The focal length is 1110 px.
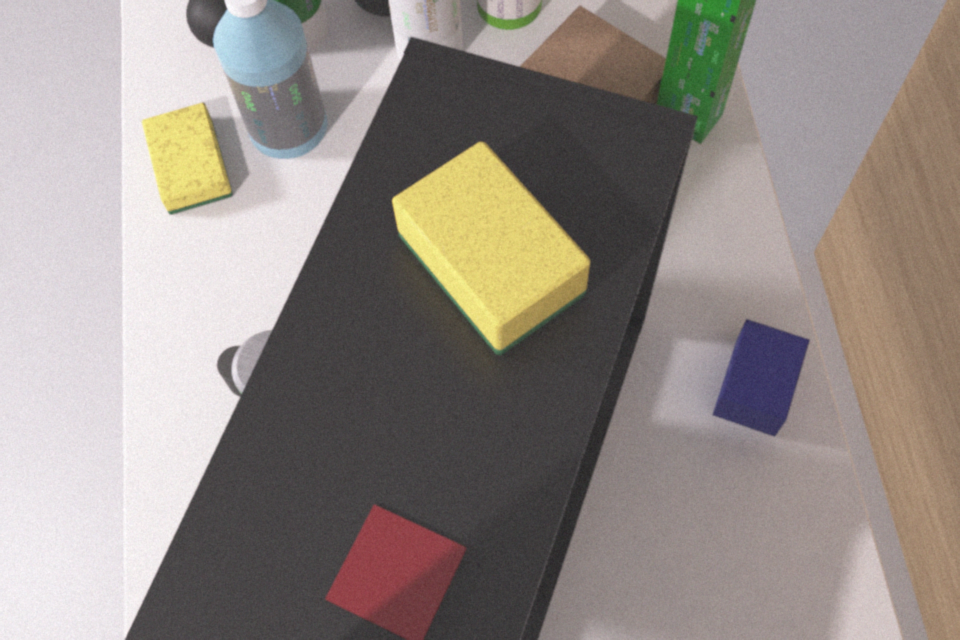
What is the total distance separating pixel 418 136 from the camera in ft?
2.050

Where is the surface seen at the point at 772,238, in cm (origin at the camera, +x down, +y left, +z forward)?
(-6.7, -24.1, 91.0)

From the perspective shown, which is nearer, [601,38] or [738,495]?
[738,495]

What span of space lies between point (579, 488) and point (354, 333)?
0.988ft

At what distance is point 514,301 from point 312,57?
0.542 metres

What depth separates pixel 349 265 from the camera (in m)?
0.593

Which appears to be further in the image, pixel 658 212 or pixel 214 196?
pixel 214 196

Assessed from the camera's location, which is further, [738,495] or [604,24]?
[604,24]

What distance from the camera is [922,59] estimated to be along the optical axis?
1320mm

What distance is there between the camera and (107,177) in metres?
1.895

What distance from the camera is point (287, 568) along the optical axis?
527 millimetres

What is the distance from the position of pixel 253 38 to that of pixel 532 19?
286 millimetres

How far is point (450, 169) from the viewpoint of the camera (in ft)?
1.868

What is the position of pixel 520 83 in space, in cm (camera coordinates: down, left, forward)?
(-13.6, -2.3, 63.7)

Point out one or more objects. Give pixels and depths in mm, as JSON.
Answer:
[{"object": "block", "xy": [761, 378], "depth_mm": 815}]

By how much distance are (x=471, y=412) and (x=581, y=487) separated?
0.283m

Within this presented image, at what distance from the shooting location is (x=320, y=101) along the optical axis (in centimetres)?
93.5

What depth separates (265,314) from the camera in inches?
35.27
